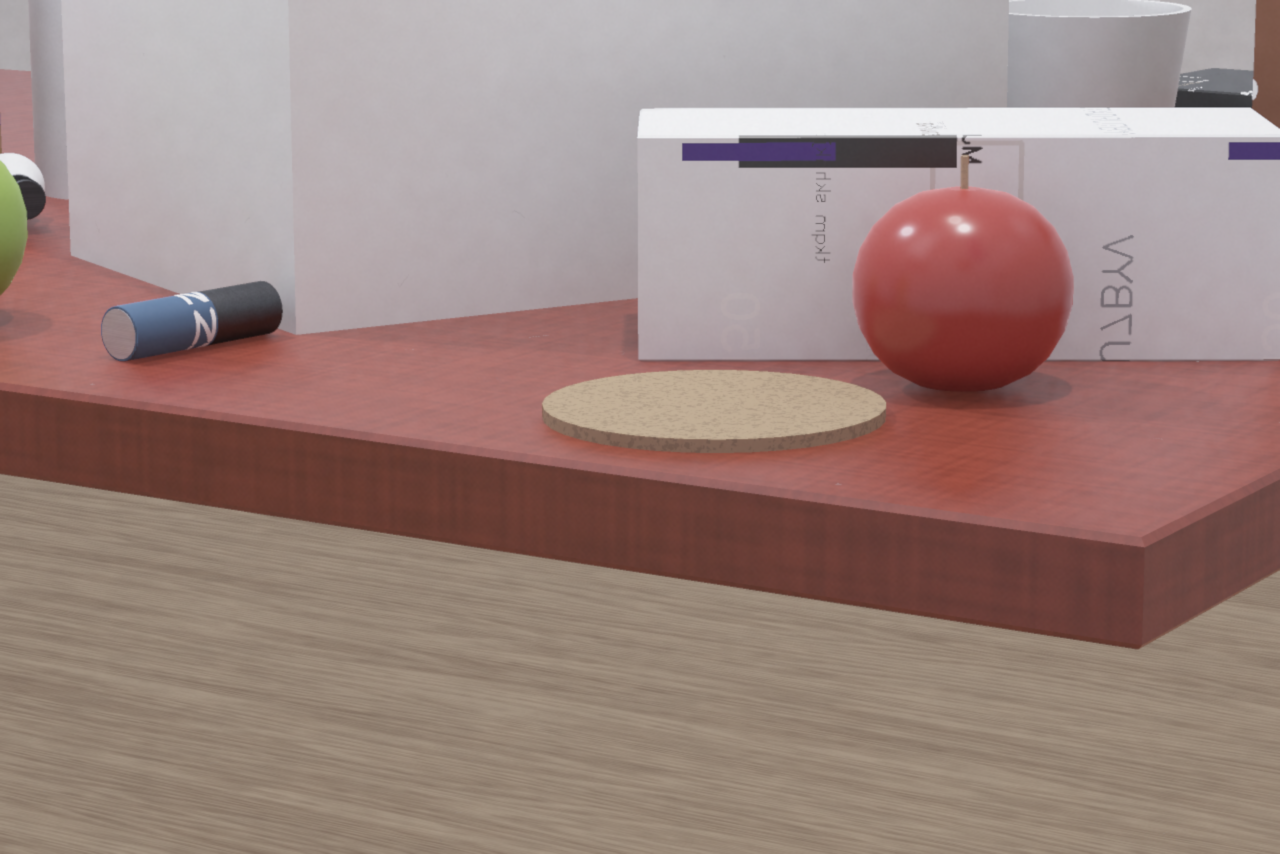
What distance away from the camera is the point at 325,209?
1.17 meters

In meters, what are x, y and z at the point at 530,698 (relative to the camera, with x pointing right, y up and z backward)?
(-0.123, -0.304, -3.857)

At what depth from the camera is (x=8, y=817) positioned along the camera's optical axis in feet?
11.33

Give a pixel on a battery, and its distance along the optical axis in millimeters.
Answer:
[191,320], 1131 millimeters

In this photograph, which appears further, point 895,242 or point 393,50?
point 393,50

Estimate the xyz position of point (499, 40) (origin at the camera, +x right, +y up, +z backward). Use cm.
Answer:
(-4.9, 13.3, -118.9)

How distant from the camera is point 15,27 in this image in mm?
4899

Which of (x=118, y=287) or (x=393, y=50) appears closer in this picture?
(x=393, y=50)

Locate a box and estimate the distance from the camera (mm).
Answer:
(823,179), 1105 mm

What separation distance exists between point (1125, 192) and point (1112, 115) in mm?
55

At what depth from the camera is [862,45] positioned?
126.8 cm

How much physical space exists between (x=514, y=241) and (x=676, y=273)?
110 mm

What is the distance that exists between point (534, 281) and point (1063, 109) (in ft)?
0.64

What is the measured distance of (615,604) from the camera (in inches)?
167.49

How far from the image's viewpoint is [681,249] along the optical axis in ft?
3.64

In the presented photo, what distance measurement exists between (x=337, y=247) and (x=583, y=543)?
232 mm

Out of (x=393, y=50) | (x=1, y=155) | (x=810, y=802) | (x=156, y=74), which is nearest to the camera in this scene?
(x=393, y=50)

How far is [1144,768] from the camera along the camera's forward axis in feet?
11.81

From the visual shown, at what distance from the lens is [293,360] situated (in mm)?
1123
